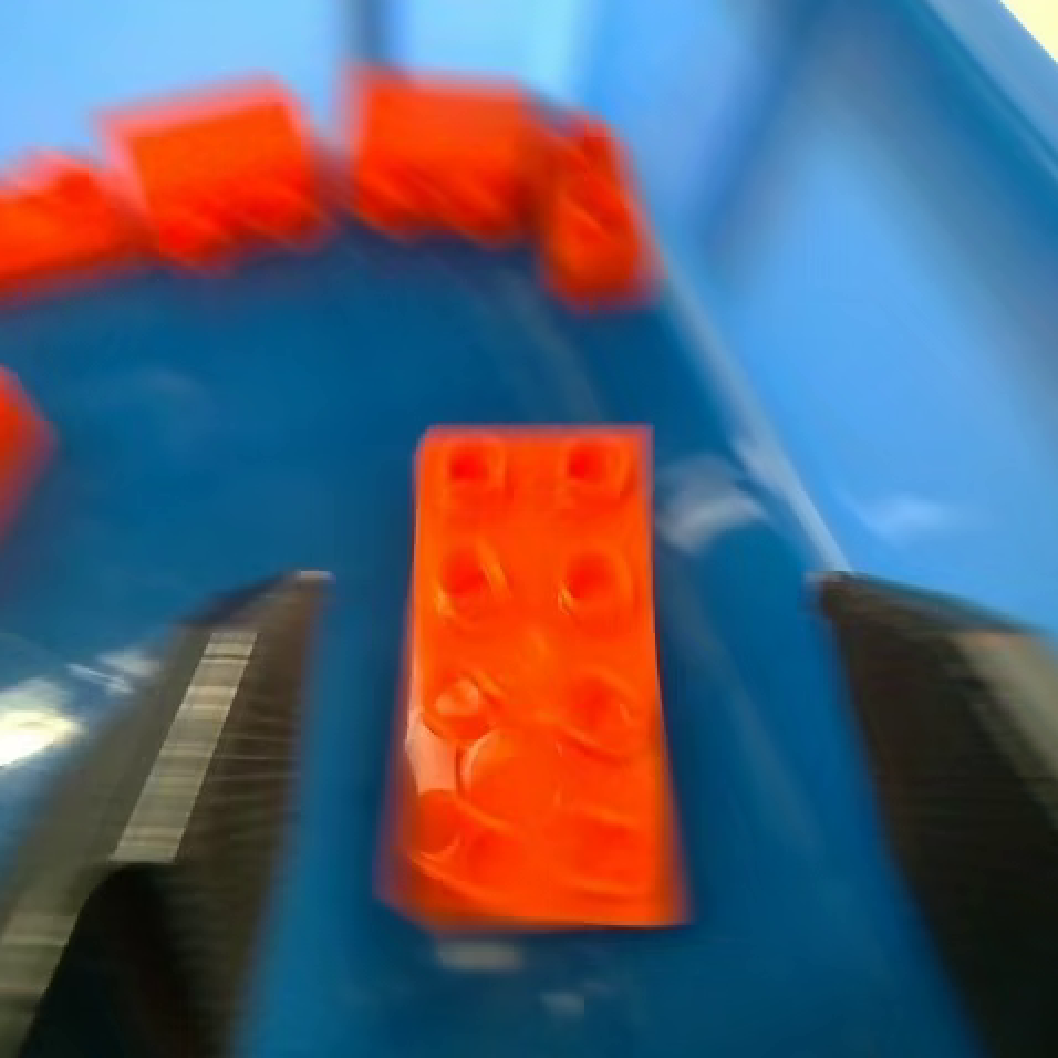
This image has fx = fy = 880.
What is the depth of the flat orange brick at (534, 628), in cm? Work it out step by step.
True size ~ 6.4 cm
Opposite edges: (534, 428), (534, 928)
Size in the image = 928 - 428 = 500 px
Depth = focal length * true size / size in the image = 880 * 6.4 / 500 = 11.3 cm
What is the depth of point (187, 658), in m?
0.07
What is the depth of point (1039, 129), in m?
0.09
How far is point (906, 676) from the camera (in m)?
0.08
